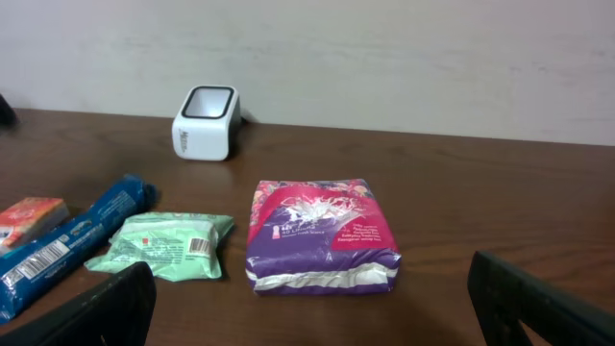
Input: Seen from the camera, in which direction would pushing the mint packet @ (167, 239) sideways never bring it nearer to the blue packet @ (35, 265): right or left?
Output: right
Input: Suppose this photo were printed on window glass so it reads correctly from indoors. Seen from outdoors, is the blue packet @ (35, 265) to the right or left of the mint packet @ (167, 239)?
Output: right
